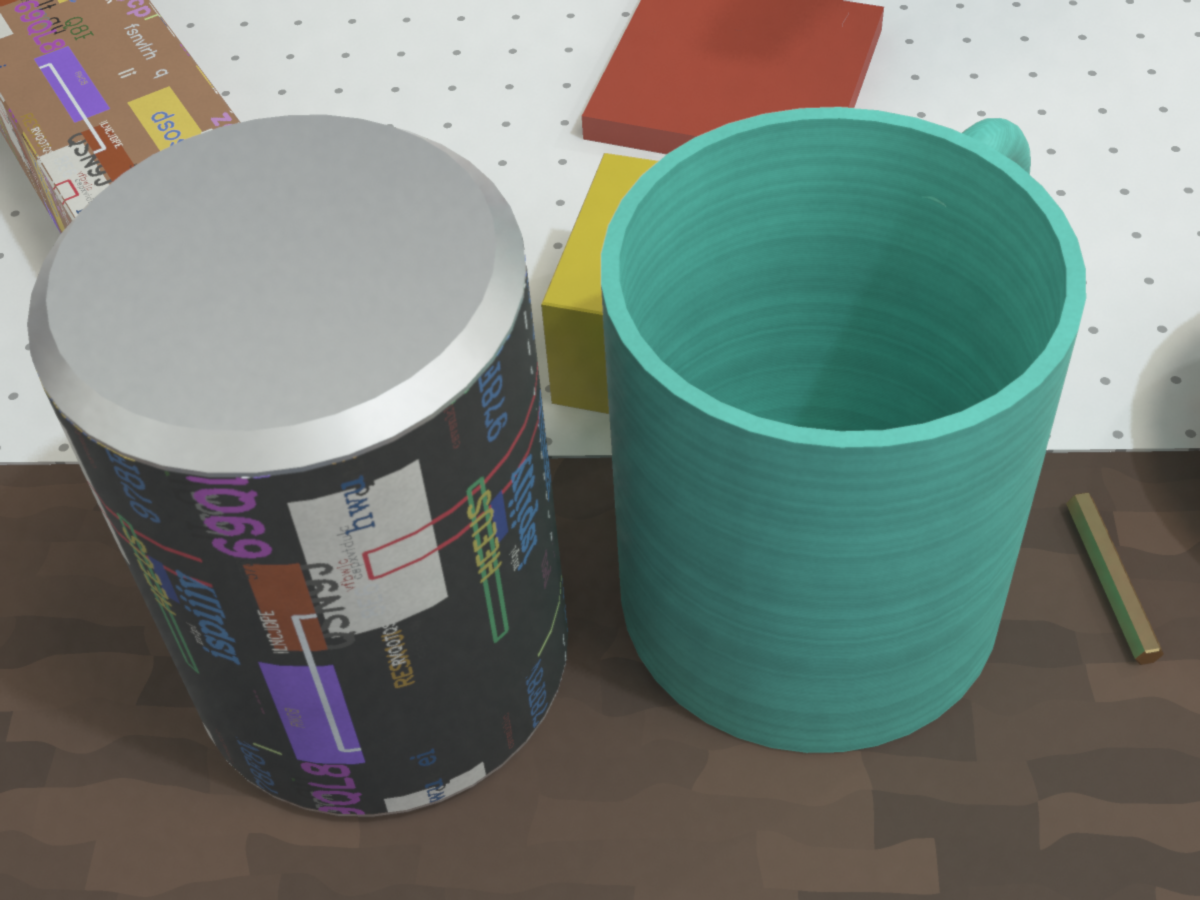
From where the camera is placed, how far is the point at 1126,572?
32.2 cm

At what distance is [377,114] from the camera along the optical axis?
427mm

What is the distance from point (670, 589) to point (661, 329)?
49 millimetres

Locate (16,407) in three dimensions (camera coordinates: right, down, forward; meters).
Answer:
(-0.133, -0.010, 0.367)

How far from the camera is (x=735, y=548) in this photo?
0.258 meters

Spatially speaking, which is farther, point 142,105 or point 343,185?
point 142,105

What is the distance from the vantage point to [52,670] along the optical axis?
32.2 centimetres

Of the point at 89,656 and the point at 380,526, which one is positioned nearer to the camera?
the point at 380,526

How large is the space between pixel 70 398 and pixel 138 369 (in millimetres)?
10

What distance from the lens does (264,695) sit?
26.3 cm

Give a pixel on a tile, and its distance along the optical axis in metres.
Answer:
(727, 66), 0.421 metres

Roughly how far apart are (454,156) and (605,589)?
111mm

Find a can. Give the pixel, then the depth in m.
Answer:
[320, 449], 0.216 m

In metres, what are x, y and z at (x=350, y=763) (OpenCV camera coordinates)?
(-0.043, 0.054, 0.279)

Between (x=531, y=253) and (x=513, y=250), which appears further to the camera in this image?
(x=531, y=253)

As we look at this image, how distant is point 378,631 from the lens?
24.9 cm

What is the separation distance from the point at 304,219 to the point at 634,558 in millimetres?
90

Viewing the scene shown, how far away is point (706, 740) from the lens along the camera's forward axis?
30.6 cm

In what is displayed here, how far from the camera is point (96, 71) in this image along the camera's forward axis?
38.5cm
